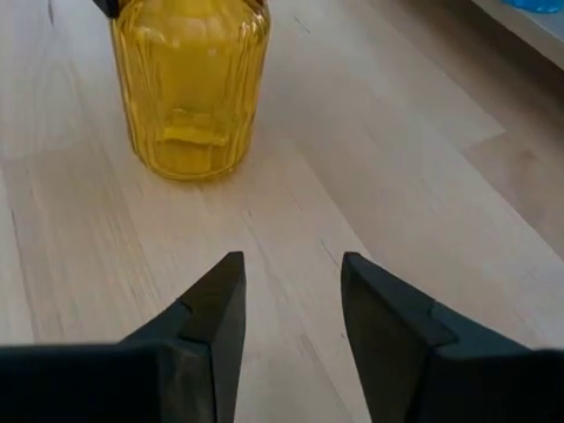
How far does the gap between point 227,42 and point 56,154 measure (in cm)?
10.7

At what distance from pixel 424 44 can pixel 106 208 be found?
264 millimetres

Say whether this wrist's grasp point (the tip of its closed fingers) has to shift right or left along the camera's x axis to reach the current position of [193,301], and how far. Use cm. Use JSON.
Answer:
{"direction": "left", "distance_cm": 2.1}

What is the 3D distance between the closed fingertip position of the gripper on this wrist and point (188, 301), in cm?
4.1

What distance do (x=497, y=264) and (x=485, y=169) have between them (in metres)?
0.065

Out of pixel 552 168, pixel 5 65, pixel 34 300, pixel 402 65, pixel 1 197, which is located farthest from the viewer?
pixel 402 65

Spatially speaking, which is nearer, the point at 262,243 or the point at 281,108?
the point at 262,243

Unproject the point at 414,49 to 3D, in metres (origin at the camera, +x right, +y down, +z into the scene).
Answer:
(0.099, -0.122, 0.294)

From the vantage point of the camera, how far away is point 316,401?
5.62 inches

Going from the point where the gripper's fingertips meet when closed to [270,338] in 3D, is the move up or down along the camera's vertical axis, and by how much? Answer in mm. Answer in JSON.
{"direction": "down", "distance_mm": 32}

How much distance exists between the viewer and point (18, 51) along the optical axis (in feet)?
0.727

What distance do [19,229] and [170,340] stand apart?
138mm

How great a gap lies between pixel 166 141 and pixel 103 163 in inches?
1.59

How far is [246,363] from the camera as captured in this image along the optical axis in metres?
0.145

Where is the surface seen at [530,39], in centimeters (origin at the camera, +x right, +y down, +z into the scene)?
(16.0, -11.1, 25.7)

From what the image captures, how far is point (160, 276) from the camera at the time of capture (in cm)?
15.9

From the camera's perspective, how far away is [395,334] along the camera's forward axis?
3.05 inches

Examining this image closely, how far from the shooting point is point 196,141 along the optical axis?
17.2 cm

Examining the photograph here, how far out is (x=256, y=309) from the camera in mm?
158

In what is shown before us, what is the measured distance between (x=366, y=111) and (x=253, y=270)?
133mm

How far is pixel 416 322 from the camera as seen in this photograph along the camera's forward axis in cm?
7.0

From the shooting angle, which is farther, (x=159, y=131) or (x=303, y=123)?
(x=303, y=123)

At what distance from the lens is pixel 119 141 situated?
0.641ft

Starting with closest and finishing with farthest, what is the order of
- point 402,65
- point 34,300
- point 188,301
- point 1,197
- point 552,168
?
1. point 188,301
2. point 34,300
3. point 1,197
4. point 552,168
5. point 402,65

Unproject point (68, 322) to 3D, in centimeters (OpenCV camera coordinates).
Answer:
(-8.2, 4.3, 14.1)

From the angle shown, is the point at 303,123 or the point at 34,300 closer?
the point at 34,300

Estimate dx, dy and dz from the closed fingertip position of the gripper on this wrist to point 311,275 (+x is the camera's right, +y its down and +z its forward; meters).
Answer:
(0.010, 0.010, 0.062)
